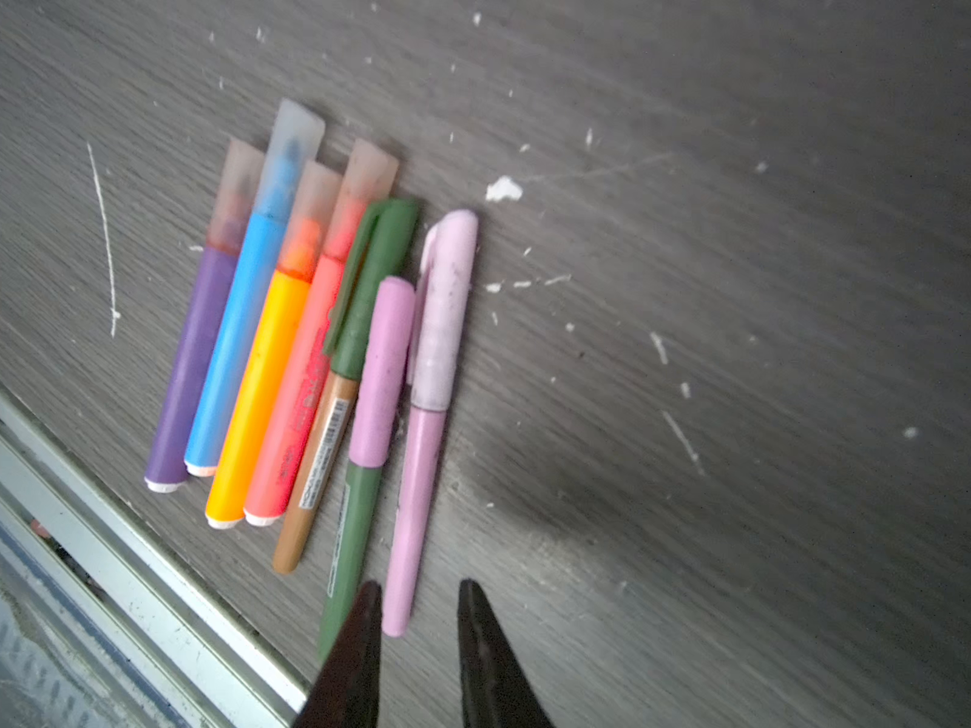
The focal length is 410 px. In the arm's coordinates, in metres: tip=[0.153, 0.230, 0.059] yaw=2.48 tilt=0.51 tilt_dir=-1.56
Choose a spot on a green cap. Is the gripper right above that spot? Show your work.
Green cap: at (377, 283)
Where the gripper would land: (479, 516)
Error right in the image ≈ -0.031 m
Error up in the image ≈ 0.072 m
Image right, in the arm's axes = (cos(yaw), sin(yaw)) = (cos(2.48), sin(2.48)) = (-0.789, 0.614)
Image up, in the arm's axes = (-sin(yaw), cos(yaw)) = (-0.614, -0.789)
Move = error right × image right + error up × image up = -0.031 × (-0.789, 0.614) + 0.072 × (-0.614, -0.789) = (-0.020, -0.076) m
New position = tip + move = (0.153, 0.230) + (-0.020, -0.076) = (0.133, 0.154) m
Distance to move = √((-0.020)² + (-0.076)²) = 0.079 m
Lined up (within 0.02 m)? 0.079 ≥ 0.02, so no
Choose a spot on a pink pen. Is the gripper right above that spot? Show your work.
Pink pen: at (421, 492)
Where the gripper would land: (479, 516)
Error right in the image ≈ -0.017 m
Error up in the image ≈ 0.008 m
Image right, in the arm's axes = (cos(yaw), sin(yaw)) = (cos(2.48), sin(2.48)) = (-0.789, 0.614)
Image up, in the arm's axes = (-sin(yaw), cos(yaw)) = (-0.614, -0.789)
Move = error right × image right + error up × image up = -0.017 × (-0.789, 0.614) + 0.008 × (-0.614, -0.789) = (0.009, -0.017) m
New position = tip + move = (0.153, 0.230) + (0.009, -0.017) = (0.162, 0.213) m
Distance to move = √(0.009² + (-0.017)²) = 0.019 m
Lined up (within 0.02 m)? 0.019 < 0.02, so yes
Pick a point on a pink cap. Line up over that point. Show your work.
Pink cap: at (383, 372)
Where the gripper would land: (479, 516)
Error right in the image ≈ -0.026 m
Error up in the image ≈ 0.047 m
Image right, in the arm's axes = (cos(yaw), sin(yaw)) = (cos(2.48), sin(2.48)) = (-0.789, 0.614)
Image up, in the arm's axes = (-sin(yaw), cos(yaw)) = (-0.614, -0.789)
Move = error right × image right + error up × image up = -0.026 × (-0.789, 0.614) + 0.047 × (-0.614, -0.789) = (-0.008, -0.053) m
New position = tip + move = (0.153, 0.230) + (-0.008, -0.053) = (0.145, 0.177) m
Distance to move = √((-0.008)² + (-0.053)²) = 0.054 m
Lined up already (within 0.02 m)? 0.054 ≥ 0.02, so no
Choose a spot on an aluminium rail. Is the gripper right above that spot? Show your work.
Aluminium rail: at (73, 505)
Where the gripper would land: (479, 516)
Error right in the image ≈ -0.204 m
Error up in the image ≈ -0.023 m (measured parallel to the ground, though from here the point appears above the landing spot)
Image right, in the arm's axes = (cos(yaw), sin(yaw)) = (cos(2.48), sin(2.48)) = (-0.789, 0.614)
Image up, in the arm's axes = (-sin(yaw), cos(yaw)) = (-0.614, -0.789)
Move = error right × image right + error up × image up = -0.204 × (-0.789, 0.614) + (-0.023) × (-0.614, -0.789) = (0.175, -0.107) m
New position = tip + move = (0.153, 0.230) + (0.175, -0.107) = (0.328, 0.123) m
Distance to move = √(0.175² + (-0.107)²) = 0.205 m
Lined up (within 0.02 m)? 0.205 ≥ 0.02, so no
